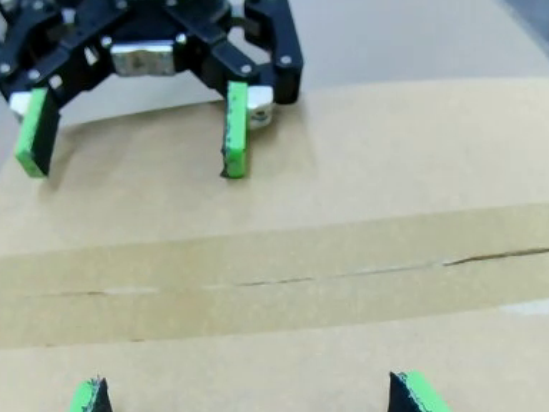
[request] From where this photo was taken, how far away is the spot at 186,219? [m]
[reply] 0.205
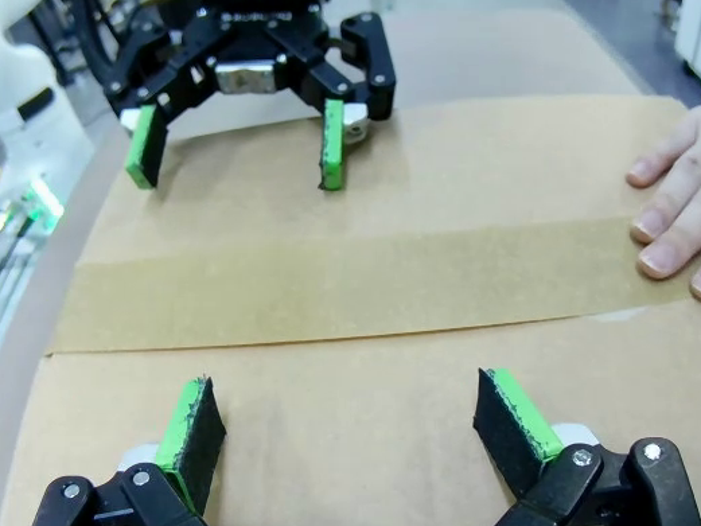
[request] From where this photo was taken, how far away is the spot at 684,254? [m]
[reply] 0.166
